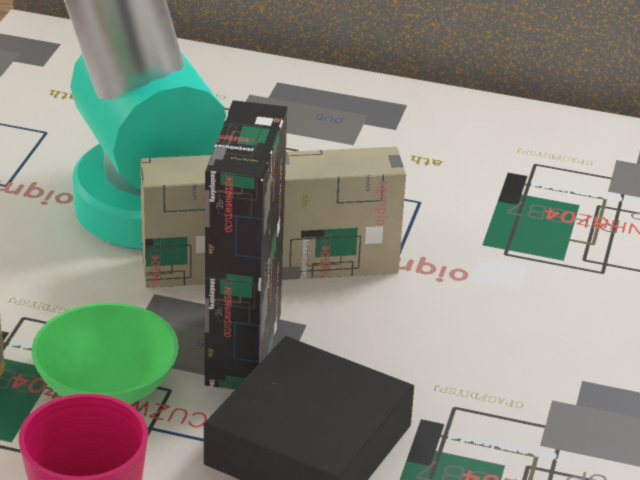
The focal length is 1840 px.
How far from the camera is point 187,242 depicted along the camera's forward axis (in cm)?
132.6

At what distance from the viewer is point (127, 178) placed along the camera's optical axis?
1.341 m

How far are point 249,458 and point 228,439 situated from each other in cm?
1.8

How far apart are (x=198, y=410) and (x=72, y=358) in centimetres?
9.8

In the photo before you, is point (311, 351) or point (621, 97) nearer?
point (311, 351)

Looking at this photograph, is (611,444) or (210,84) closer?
(611,444)

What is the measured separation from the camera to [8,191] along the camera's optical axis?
4.721ft

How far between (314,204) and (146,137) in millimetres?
130

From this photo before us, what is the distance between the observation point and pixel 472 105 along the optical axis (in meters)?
1.568

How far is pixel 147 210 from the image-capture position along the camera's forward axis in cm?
130.5

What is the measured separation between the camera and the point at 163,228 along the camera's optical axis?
1316 millimetres

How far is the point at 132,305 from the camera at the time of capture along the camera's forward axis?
4.186ft

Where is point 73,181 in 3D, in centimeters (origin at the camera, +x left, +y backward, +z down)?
(18.7, -139.8, -4.4)

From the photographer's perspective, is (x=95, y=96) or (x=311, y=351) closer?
(x=311, y=351)

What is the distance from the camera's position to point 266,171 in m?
1.162

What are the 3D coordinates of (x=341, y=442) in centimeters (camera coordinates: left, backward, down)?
(-1.4, -116.4, 12.8)

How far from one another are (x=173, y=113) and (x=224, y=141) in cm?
15.2
